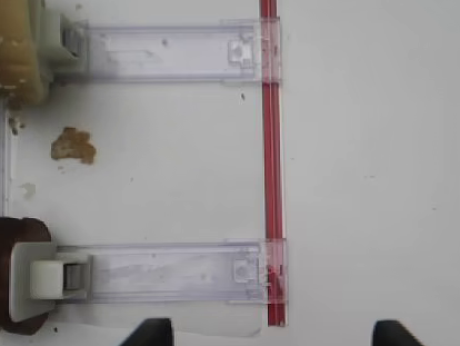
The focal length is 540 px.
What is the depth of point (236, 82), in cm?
33.1
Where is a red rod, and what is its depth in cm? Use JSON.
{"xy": [269, 184], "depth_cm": 32.8}
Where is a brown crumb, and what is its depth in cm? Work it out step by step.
Position in the image: (72, 145)
Edges: (54, 142), (95, 147)
Span in the image = √((95 − 54)² + (147 − 142)²) = 41 px
Actual span ≈ 2.4 cm
Depth = focal length × actual span / span in the image = 540 × 2.4 / 41 = 31.6 cm
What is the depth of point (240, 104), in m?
0.330
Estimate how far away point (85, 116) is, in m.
0.327
